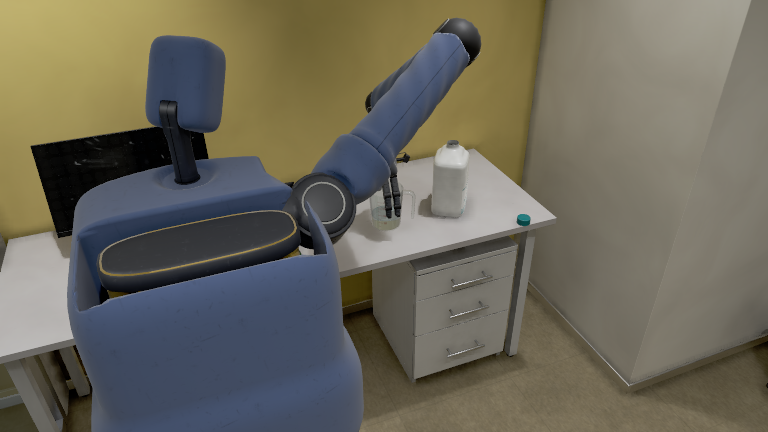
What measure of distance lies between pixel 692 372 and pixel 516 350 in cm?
72.9

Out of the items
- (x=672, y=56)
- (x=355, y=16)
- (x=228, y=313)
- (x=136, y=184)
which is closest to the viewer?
(x=228, y=313)

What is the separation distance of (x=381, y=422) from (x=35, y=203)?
146.6 cm

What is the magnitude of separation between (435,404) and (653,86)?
141.4 cm

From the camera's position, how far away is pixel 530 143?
262.6 centimetres

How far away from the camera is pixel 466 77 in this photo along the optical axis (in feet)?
7.732

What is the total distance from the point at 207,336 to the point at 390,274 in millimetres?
1568

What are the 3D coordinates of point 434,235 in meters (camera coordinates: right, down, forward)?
(0.172, 0.067, 1.989)

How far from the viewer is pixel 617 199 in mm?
2170

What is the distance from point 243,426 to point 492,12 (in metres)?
1.856

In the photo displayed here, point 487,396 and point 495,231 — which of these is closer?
point 495,231

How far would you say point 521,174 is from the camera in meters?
2.738

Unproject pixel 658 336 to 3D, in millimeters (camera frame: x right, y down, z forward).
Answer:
(1051, 461, 2230)

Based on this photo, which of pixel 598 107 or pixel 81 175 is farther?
pixel 598 107

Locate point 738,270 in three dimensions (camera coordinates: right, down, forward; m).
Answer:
(1.341, 0.206, 2.204)

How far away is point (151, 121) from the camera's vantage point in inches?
37.32

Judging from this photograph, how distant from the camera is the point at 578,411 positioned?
89.74 inches

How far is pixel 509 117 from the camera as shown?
100.05 inches

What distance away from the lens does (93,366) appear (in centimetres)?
79.6

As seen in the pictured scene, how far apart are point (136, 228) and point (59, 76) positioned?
1.180 metres

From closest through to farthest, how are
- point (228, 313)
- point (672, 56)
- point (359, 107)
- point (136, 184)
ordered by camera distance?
point (228, 313) < point (136, 184) < point (672, 56) < point (359, 107)

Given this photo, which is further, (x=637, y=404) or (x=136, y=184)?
(x=637, y=404)

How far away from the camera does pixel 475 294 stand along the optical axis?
2.246 metres
